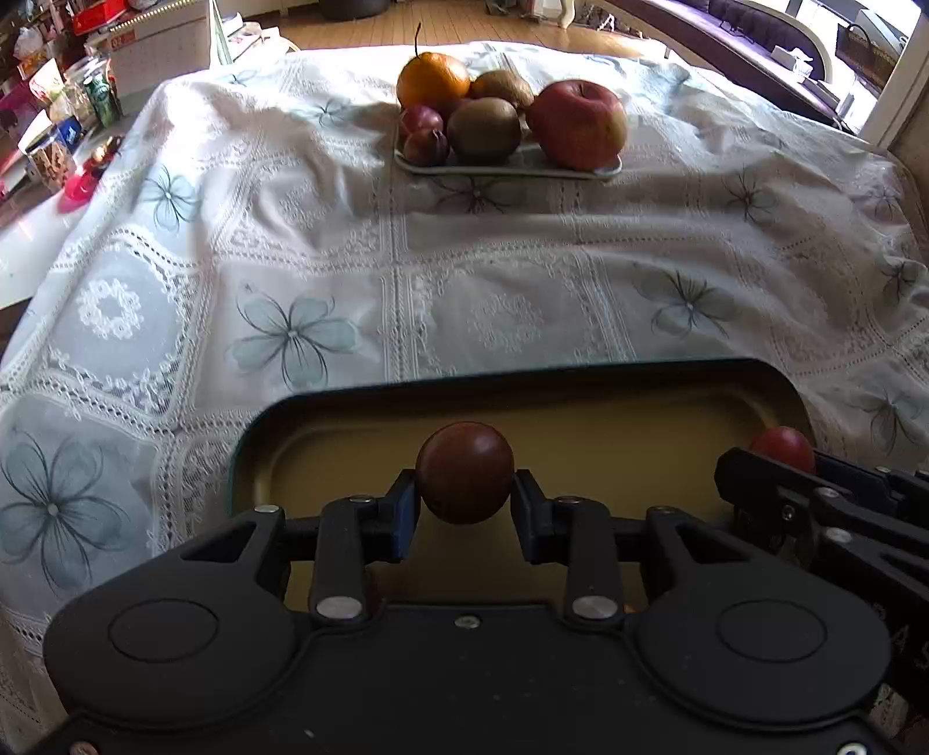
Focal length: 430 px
- What's the dark plum at 464,478's width? If it isn't there, say skip.
- Something like 33 mm.
- At which pixel can you see the yellow tray, and how far away, in mm? If it isn't there, say skip.
- 580,419, 224 mm
- Point to the white plate, then give the depth in mm. If it isn't there, say skip.
- 505,169, 302 mm
